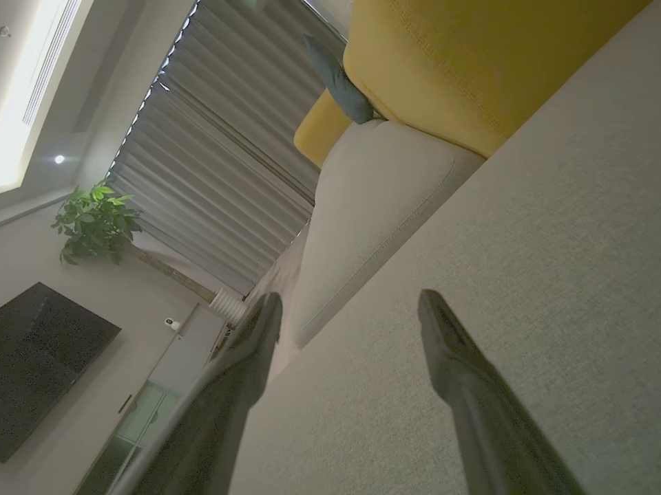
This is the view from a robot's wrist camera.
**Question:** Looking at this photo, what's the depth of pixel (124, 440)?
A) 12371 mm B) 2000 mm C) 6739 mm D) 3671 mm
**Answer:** B) 2000 mm

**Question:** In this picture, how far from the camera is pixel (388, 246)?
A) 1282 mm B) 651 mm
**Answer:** B) 651 mm

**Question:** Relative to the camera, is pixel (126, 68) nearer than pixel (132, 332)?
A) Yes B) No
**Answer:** B) No

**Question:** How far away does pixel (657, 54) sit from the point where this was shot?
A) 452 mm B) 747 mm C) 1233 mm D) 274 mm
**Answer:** D) 274 mm

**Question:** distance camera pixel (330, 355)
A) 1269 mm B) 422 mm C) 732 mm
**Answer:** B) 422 mm

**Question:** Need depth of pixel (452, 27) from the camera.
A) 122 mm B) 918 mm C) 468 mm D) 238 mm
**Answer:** C) 468 mm

